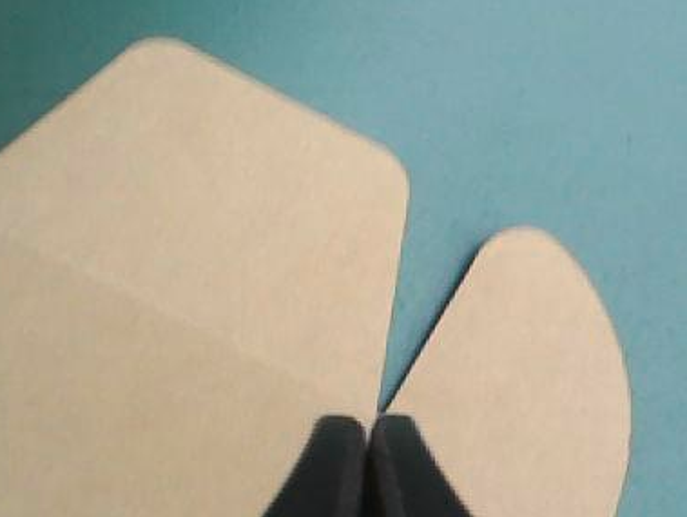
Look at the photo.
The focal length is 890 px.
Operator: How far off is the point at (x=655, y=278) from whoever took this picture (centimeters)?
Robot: ~36.3cm
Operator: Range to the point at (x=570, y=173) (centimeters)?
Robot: ~36.5cm
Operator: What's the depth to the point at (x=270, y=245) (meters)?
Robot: ~0.349m
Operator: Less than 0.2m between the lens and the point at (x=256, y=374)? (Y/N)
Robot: N
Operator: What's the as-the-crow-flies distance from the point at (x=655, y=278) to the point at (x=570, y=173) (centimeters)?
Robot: ~5.5cm
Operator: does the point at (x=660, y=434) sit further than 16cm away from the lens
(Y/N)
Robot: Y
